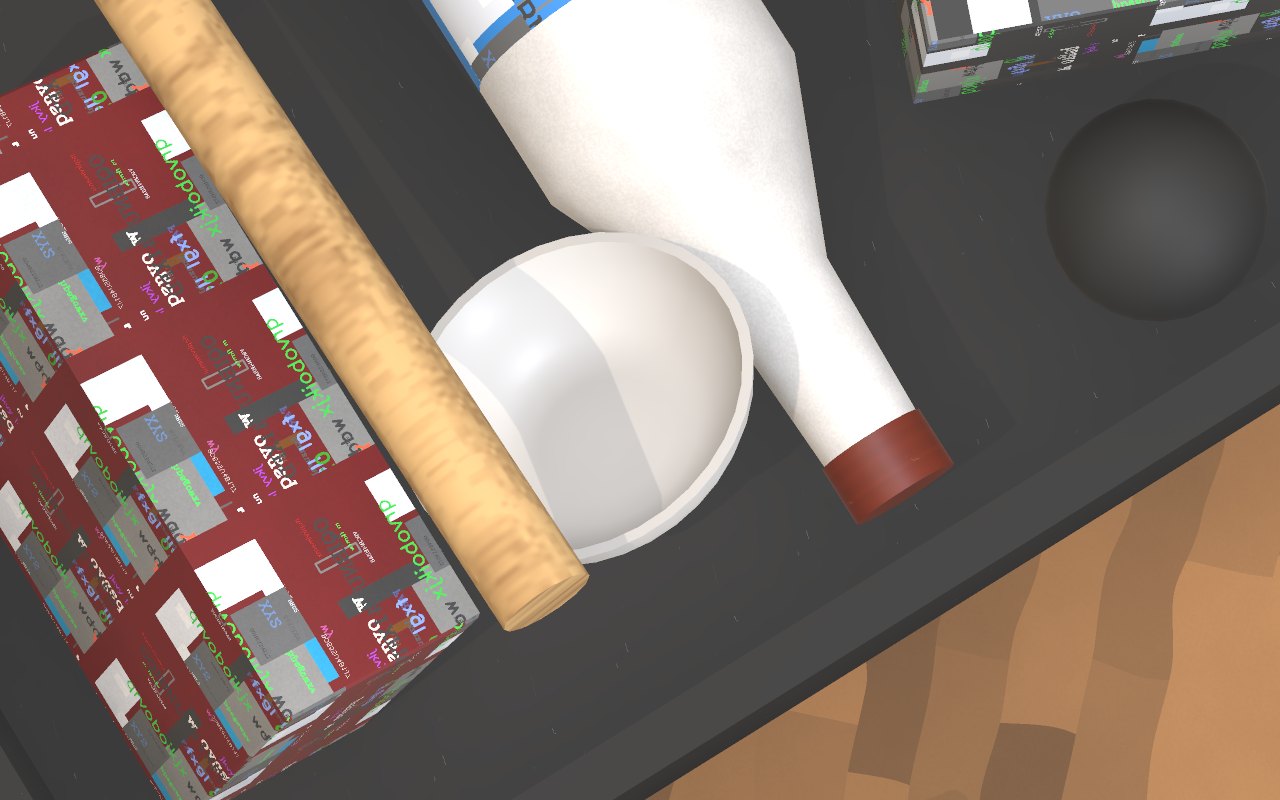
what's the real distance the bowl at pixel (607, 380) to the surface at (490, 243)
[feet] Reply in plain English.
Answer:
About 0.2 ft apart.
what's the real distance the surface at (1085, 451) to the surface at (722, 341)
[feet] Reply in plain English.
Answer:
About 0.3 ft apart.
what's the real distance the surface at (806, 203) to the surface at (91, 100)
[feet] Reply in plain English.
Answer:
About 0.6 ft apart.
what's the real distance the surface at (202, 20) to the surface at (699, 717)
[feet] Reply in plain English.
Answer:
About 0.7 ft apart.
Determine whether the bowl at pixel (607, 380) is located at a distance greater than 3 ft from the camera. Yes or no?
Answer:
yes
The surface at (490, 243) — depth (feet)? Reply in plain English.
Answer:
Depth: 4.3 ft.
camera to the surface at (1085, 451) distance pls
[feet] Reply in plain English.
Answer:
About 4.1 ft.
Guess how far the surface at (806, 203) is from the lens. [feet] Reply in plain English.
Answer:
About 4.2 ft.
